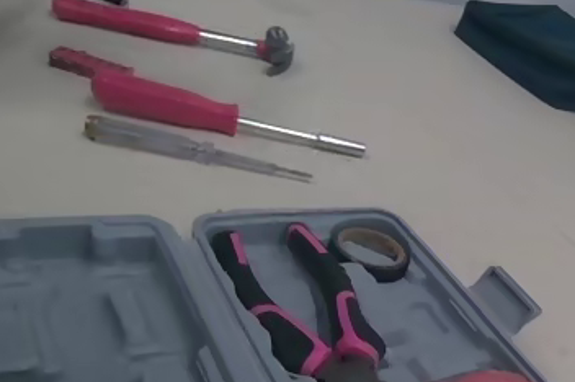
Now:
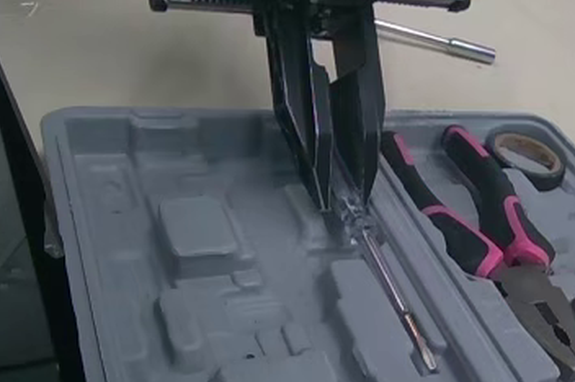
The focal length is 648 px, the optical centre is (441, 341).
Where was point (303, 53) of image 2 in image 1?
moved
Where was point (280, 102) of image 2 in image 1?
moved
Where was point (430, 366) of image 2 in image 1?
out of view
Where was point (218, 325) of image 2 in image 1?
out of view
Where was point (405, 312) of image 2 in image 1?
out of view
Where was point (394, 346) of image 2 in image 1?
out of view
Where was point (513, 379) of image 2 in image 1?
out of view
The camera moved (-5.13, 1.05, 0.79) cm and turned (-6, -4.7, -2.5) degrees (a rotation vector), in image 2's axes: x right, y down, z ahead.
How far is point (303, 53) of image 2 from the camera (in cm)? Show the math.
Match in image 1: it moved, so can't triangulate
Estimated depth ≈ 24.5 cm
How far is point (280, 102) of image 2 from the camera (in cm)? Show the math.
Match in image 1: it moved, so can't triangulate
Estimated depth ≈ 25.4 cm
